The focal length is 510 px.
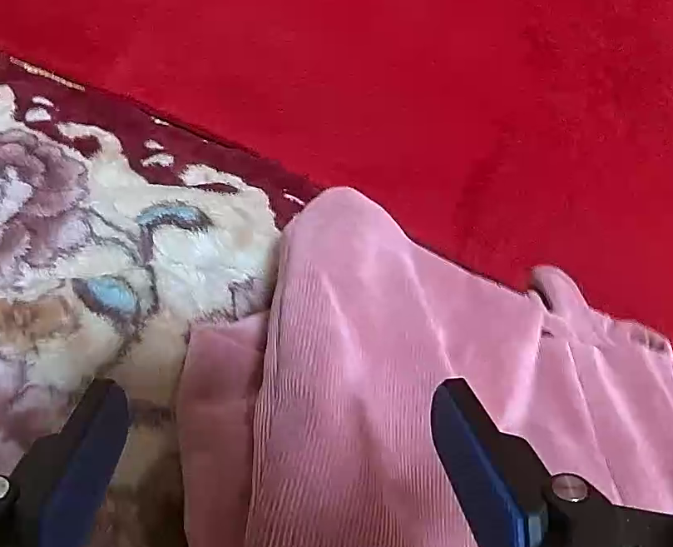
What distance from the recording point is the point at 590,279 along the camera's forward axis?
0.429 metres

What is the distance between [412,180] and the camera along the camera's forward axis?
1.355 feet

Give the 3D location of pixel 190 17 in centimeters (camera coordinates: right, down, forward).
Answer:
(-12.0, -21.8, 38.4)

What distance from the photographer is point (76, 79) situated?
375mm

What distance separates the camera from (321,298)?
0.206 m

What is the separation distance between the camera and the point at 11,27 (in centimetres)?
36.6

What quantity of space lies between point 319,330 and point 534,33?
1.212 feet

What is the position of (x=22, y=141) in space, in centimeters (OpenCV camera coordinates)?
(-20.8, -8.8, 28.8)

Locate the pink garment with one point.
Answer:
[387,430]

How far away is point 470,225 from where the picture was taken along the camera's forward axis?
1.377ft

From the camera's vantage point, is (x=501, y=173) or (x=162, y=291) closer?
(x=162, y=291)

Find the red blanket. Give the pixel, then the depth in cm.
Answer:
(445, 13), 39.9 cm

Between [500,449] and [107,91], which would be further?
[107,91]

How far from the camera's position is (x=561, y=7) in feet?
1.319

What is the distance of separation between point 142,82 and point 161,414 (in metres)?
0.301

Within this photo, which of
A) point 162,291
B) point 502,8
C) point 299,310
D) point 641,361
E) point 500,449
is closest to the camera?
point 500,449

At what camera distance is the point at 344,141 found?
1.330 feet

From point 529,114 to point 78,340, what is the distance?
39.2cm

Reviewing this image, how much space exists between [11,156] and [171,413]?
0.681 feet
